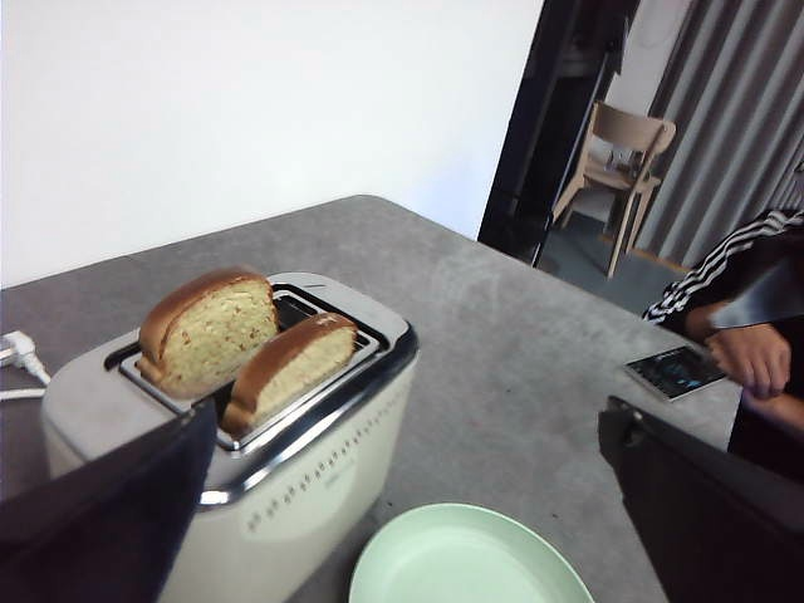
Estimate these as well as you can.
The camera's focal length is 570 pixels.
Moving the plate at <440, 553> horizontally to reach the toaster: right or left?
Left.
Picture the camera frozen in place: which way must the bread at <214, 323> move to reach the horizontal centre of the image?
Right.
